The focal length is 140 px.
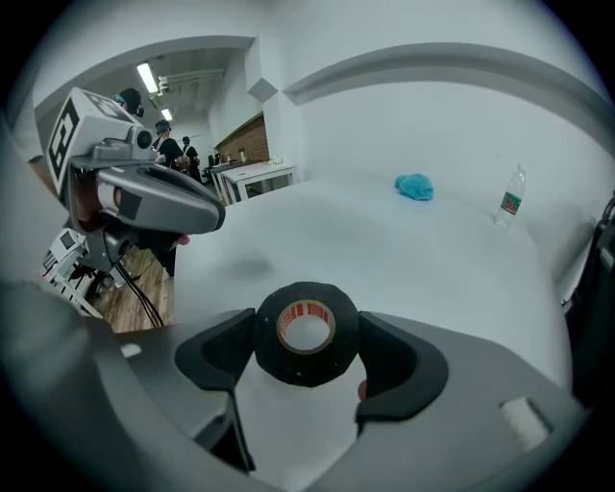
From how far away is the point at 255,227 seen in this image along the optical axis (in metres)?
0.349

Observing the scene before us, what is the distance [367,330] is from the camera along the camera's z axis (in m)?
0.086

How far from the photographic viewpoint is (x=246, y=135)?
220.4 centimetres

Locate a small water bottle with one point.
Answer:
(509, 205)

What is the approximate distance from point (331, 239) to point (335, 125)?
3.614 feet

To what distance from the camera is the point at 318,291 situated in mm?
113

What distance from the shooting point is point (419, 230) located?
29.1 cm

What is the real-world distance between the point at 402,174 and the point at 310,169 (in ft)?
2.840

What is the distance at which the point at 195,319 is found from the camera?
6.27 inches

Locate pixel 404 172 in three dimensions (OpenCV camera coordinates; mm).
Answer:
(566, -413, 725)

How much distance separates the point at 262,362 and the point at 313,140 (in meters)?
1.461

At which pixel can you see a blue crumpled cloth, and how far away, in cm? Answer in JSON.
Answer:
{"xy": [415, 187], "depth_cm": 42.9}

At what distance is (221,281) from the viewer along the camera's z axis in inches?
8.51

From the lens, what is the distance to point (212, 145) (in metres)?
4.281

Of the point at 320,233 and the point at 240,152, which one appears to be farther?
the point at 240,152

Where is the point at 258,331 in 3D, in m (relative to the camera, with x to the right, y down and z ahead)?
(-0.037, 0.065, 0.094)

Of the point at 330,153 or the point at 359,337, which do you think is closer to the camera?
the point at 359,337

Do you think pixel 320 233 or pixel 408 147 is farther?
pixel 408 147

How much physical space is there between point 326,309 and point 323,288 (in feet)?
0.057
